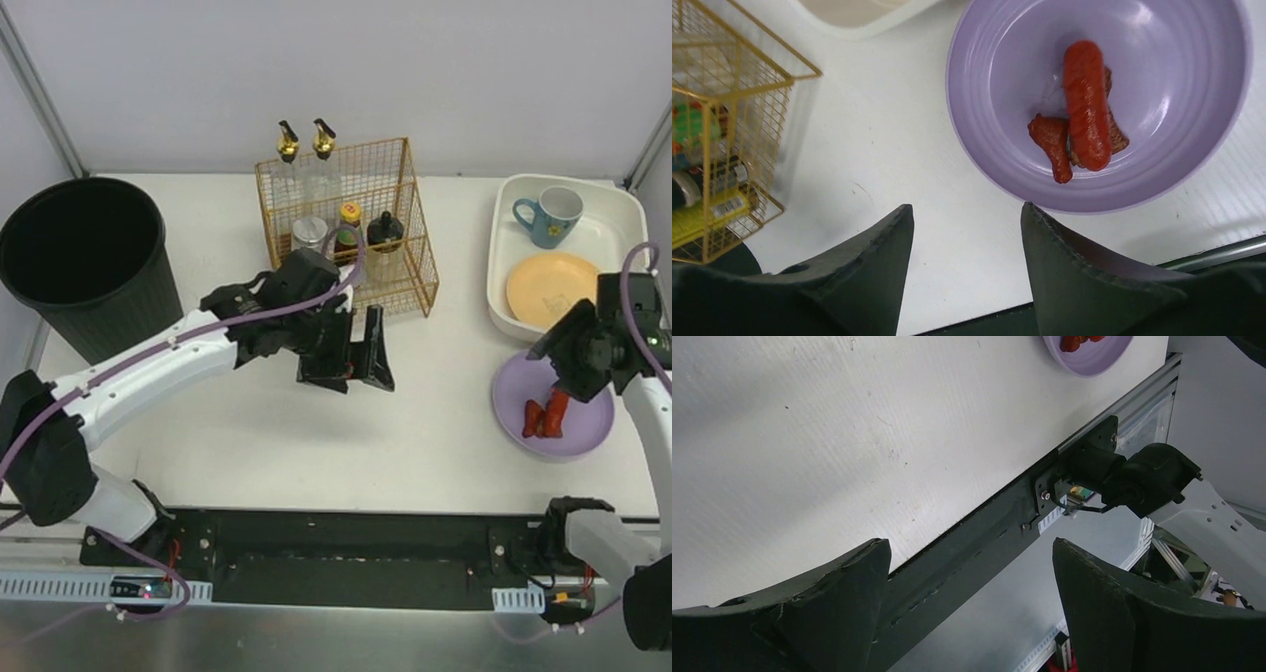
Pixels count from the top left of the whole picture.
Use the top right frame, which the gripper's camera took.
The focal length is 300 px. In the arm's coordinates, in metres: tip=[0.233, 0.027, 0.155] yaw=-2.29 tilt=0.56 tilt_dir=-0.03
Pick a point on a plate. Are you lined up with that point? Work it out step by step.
Plate: at (1176, 56)
Spot straight below the gripper: (1024, 123)
Gap right in the picture: about 0.101 m
Gap up in the picture: about 0.059 m
Picture right, in the arm's axes = (cos(yaw), sin(yaw)) = (cos(-2.29), sin(-2.29)) = (-0.659, -0.752)
Picture up, in the arm's axes = (-sin(yaw), cos(yaw)) = (0.752, -0.659)
Move = gap right * picture right + gap up * picture up = 0.101 * (-0.659, -0.752) + 0.059 * (0.752, -0.659) = (-0.022, -0.115) m
New position = tip + move = (0.233, 0.027) + (-0.022, -0.115) = (0.211, -0.088) m
Distance to move = sqrt((-0.022)^2 + (-0.115)^2) = 0.117 m
Lined up (within 0.02 m)? 0.117 >= 0.02, so no
